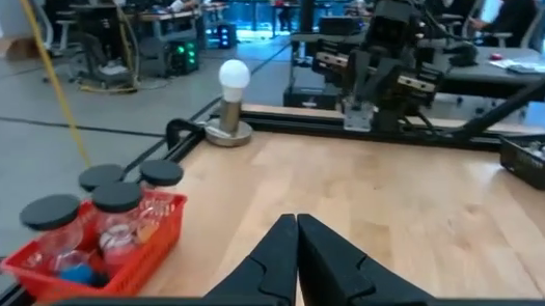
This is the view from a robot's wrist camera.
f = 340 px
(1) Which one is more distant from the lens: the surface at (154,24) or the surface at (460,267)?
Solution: The surface at (154,24) is farther.
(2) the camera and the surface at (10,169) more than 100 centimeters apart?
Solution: yes
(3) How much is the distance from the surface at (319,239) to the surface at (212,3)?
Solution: It comes to 520 centimeters.
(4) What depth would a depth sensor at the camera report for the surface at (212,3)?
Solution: 475 centimeters or so.
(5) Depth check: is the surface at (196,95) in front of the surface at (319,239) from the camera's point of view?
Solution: no
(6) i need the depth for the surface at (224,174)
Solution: Somewhere near 55 centimeters.
